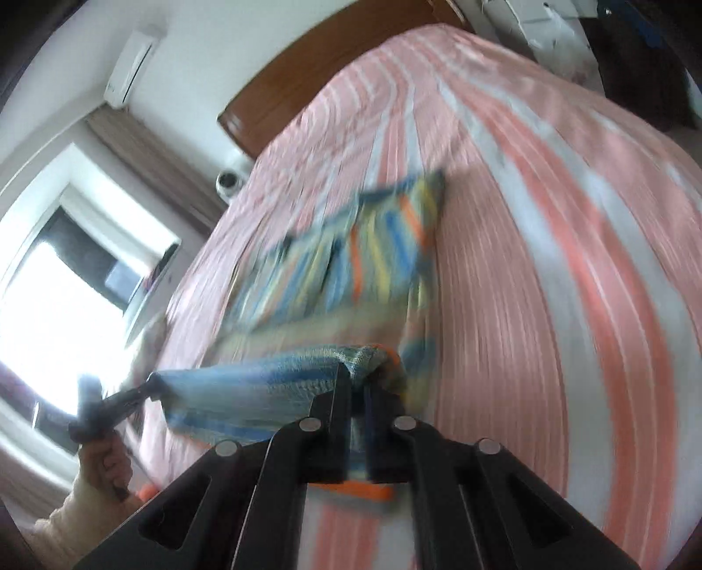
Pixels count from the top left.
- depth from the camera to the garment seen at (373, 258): 28.6 centimetres
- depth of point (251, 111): 140.8 centimetres
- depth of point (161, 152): 167.0 centimetres
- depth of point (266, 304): 37.8 centimetres
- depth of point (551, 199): 17.9 centimetres
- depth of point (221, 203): 215.8 centimetres
